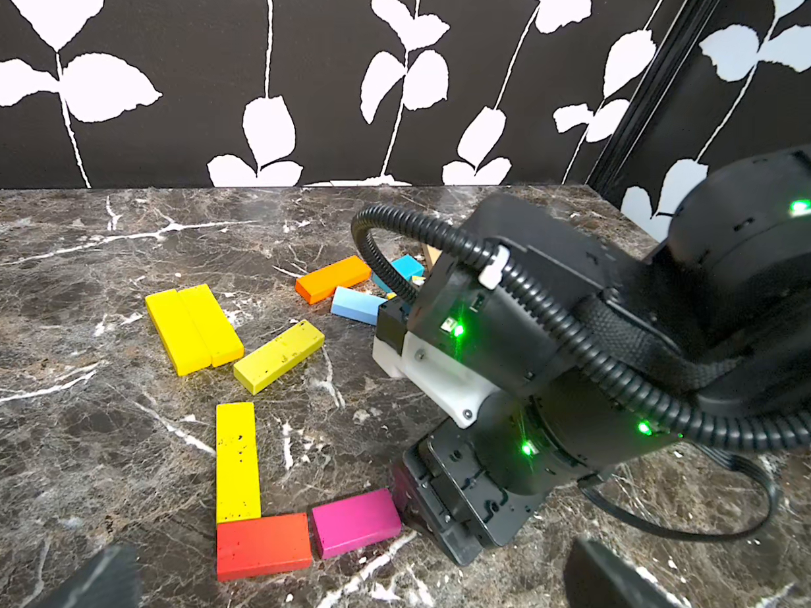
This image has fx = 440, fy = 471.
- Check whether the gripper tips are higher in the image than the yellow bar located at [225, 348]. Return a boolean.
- false
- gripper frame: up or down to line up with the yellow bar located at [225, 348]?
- down
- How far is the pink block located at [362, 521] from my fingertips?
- about 0.233 m
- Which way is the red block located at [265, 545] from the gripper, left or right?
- left
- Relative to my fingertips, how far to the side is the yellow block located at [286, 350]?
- 0.053 m left
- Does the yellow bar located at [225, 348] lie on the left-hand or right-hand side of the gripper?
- left
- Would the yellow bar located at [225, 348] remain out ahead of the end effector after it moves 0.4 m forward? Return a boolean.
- false
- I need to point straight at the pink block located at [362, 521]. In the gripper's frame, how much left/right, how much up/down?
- 0.013 m right / 0.176 m down
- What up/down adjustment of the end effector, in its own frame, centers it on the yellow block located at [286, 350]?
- 0.129 m down
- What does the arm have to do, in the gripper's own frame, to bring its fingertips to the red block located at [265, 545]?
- 0.051 m left / 0.170 m down / 0.130 m forward
